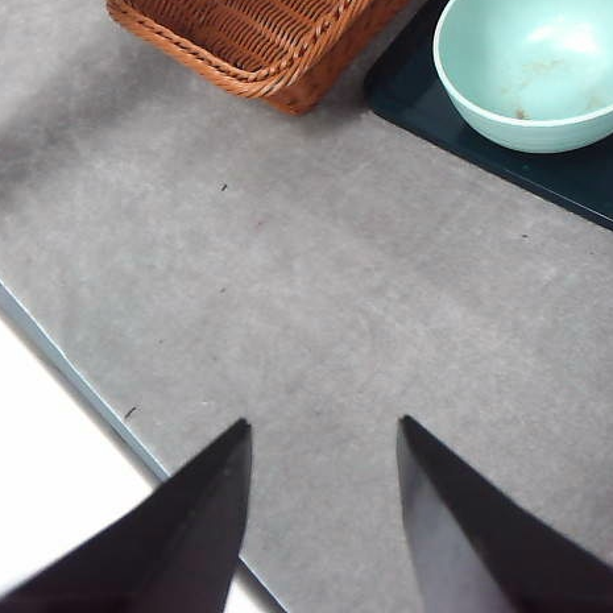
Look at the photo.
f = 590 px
Question: How far to the side of the end effector does the bowl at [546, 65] lie? Use metres.
Answer: 0.133 m to the right

Question: If we only count the gripper's forward direction, how far is the bowl from the fingertips? Use metres.
Answer: 0.276 m

Question: In the camera's picture, would you move the gripper up or down to point at the bowl?
Answer: up

